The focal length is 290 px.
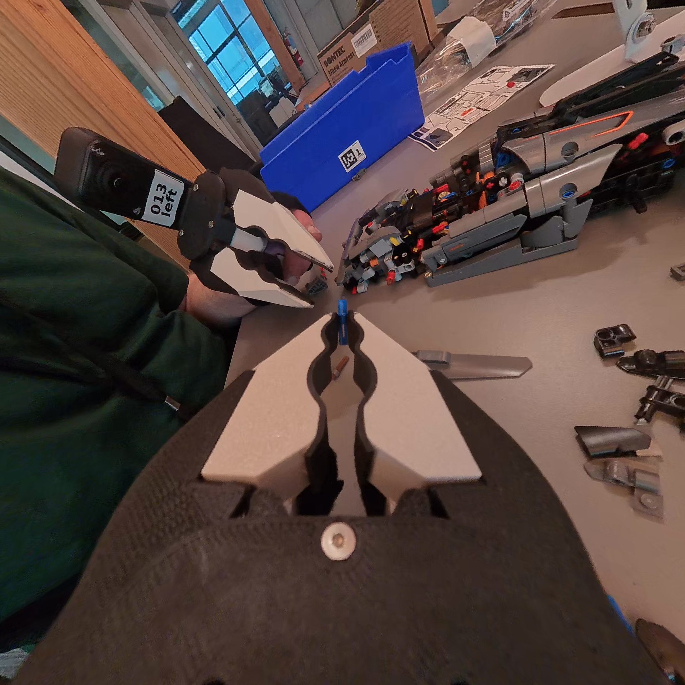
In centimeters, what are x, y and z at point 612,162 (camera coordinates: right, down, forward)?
(16.5, -11.0, 17.5)

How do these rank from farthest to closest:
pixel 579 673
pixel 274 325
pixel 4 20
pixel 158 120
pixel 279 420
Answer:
pixel 158 120 → pixel 4 20 → pixel 274 325 → pixel 279 420 → pixel 579 673

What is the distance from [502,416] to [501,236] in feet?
0.409

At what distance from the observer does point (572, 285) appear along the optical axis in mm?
182

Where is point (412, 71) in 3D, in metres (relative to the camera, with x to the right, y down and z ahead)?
(0.104, -0.402, 0.426)

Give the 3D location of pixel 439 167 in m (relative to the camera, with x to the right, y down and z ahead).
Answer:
(0.124, -0.222, 0.365)

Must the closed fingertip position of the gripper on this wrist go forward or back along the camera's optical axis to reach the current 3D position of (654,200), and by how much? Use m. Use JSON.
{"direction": "forward", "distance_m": 0.032}

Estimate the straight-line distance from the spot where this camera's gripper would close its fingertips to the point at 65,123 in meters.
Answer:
0.776

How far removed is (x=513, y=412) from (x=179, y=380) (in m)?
0.314

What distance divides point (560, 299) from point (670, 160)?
0.308ft

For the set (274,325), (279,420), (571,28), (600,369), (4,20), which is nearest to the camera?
(279,420)

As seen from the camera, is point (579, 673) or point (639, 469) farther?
point (639, 469)

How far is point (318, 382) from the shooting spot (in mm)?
101

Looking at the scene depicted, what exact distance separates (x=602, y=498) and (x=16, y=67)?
0.934 metres

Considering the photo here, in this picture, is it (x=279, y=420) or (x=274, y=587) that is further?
(x=279, y=420)

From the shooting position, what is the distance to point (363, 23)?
2.387ft

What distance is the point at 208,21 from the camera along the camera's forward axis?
4.724 meters

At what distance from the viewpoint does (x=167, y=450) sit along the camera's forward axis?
2.70 inches

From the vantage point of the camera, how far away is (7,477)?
0.194 m

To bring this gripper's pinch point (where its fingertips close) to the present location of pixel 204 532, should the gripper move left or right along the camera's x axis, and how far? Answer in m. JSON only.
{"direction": "left", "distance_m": 0.025}

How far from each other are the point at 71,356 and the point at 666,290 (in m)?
0.415

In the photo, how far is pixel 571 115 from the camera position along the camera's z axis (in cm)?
17.7

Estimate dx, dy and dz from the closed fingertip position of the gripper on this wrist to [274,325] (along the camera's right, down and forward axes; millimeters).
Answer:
(-86, -7, 210)

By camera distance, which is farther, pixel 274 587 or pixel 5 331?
pixel 5 331

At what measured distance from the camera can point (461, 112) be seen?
42.0 cm

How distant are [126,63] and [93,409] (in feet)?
16.117

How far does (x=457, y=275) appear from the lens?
0.763 feet
